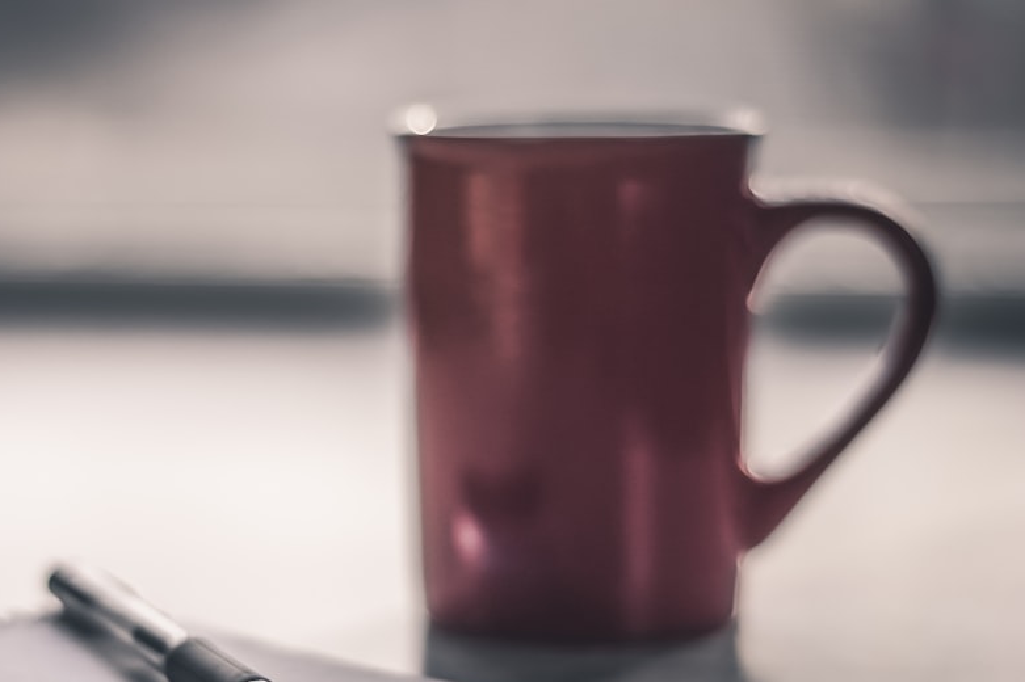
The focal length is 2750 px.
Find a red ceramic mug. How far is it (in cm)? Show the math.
Location: (603, 373)
Edge pixels: (571, 640), (630, 121)
Span in the image = sqrt((630 - 571)**2 + (640 - 121)**2) = 522 px
True span ~ 11.8 cm
Distance from the camera = focal length * true span / span in the image = 2750 * 11.8 / 522 = 62.2 cm
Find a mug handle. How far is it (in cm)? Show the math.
Location: (894, 350)
Edge pixels: (755, 544), (876, 193)
Span in the image = sqrt((876 - 755)**2 + (544 - 193)**2) = 371 px
True span ~ 8.5 cm
Distance from the camera = focal length * true span / span in the image = 2750 * 8.5 / 371 = 63.0 cm
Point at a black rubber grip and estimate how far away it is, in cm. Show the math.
Location: (206, 674)
Edge pixels: (168, 656), (261, 680)
Span in the image = sqrt((261 - 168)**2 + (680 - 656)**2) = 96 px
True span ~ 1.9 cm
Distance from the camera = focal length * true span / span in the image = 2750 * 1.9 / 96 = 54.4 cm
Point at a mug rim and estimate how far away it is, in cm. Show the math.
Location: (576, 125)
Edge pixels: (393, 127), (763, 125)
Span in the image = sqrt((763 - 393)**2 + (127 - 125)**2) = 370 px
True span ~ 8.8 cm
Distance from the camera = focal length * true span / span in the image = 2750 * 8.8 / 370 = 65.4 cm
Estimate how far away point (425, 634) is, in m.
0.647
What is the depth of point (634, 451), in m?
0.615
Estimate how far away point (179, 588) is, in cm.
69.8
